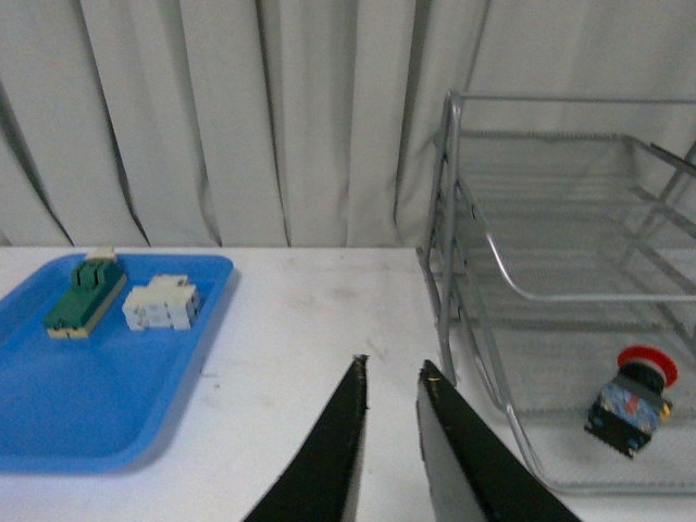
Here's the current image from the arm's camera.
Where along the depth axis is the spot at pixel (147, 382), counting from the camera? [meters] 0.455 metres.
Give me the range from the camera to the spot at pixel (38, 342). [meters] 0.511 metres.
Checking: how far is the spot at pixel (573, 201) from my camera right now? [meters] 0.607 metres.
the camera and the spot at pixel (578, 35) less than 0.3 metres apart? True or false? False.
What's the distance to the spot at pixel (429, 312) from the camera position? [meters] 0.558 metres.
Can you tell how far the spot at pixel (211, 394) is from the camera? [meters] 0.445 metres.
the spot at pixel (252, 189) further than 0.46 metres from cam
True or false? True.
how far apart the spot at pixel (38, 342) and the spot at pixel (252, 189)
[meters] 0.325 metres.
